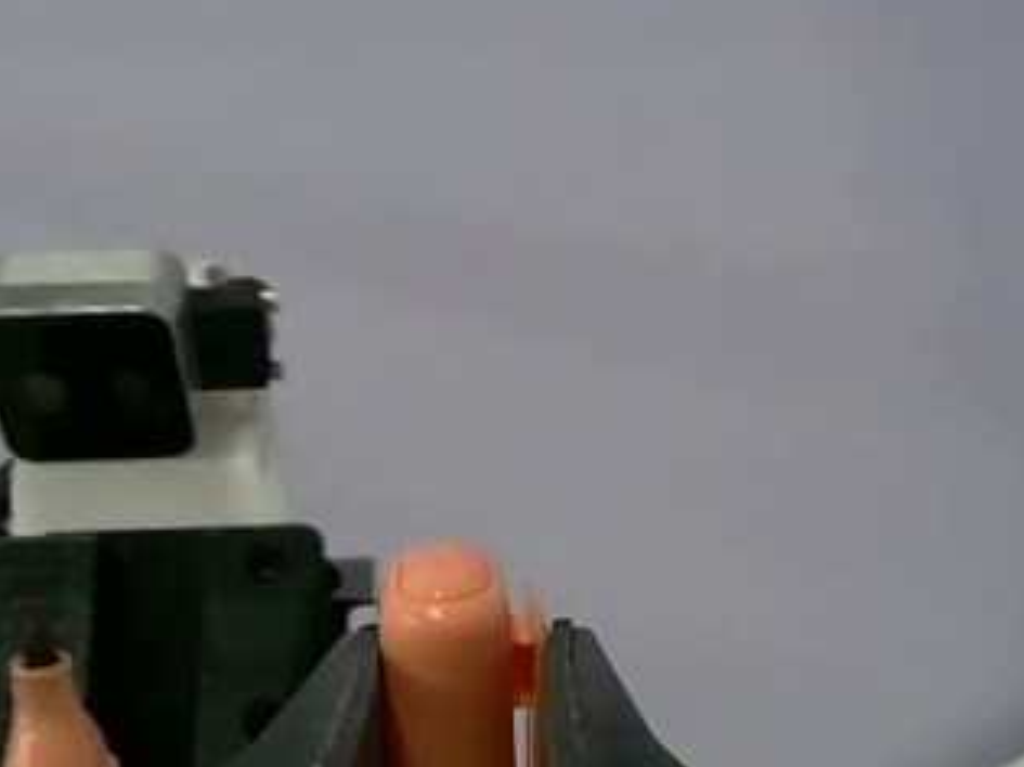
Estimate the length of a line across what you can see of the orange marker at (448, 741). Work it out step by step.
True size ≈ 1.0 cm
Endpoints: (388, 741), (512, 741)
Size in pixels = 512 − 388 = 124 px
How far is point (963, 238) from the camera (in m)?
0.717
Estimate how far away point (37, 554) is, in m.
0.262
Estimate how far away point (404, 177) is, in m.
0.719
